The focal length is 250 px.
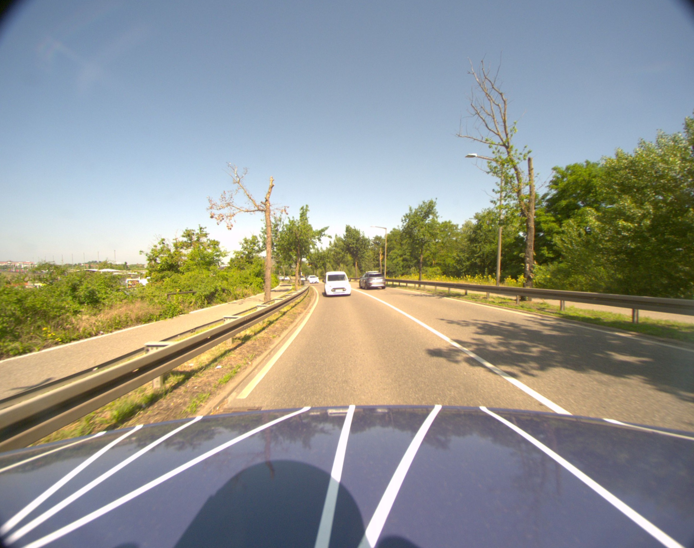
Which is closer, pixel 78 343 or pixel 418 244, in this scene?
pixel 78 343

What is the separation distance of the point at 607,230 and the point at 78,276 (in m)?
18.9

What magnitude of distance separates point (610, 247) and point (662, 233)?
1832 mm

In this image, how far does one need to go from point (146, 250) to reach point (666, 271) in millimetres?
25802

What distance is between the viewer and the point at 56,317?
5.52 metres

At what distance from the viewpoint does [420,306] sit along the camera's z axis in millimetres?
12070

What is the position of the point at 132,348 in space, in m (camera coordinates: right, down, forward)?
(-4.68, 1.64, 5.66)

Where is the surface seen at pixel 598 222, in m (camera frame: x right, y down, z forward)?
(10.68, -2.17, 10.55)

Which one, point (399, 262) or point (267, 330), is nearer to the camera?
point (267, 330)

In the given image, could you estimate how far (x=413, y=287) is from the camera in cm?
2467

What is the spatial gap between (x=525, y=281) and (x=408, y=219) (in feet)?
41.8

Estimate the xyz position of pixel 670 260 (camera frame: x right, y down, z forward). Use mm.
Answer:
(12366, -509, 9419)

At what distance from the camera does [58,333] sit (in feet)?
18.9

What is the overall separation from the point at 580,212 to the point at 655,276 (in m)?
12.6

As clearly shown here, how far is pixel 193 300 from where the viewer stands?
35.2 ft

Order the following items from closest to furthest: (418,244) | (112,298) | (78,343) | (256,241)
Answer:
(78,343)
(112,298)
(418,244)
(256,241)

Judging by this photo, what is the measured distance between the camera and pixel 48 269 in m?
6.96

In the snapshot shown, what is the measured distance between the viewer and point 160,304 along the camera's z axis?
997 centimetres

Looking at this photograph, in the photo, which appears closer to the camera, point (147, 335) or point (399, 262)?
point (147, 335)

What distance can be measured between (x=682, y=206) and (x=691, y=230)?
98cm

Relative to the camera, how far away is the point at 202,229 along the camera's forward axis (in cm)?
2626

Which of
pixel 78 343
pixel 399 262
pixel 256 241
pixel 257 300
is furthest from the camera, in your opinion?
pixel 399 262

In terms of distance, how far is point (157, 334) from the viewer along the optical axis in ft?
22.7
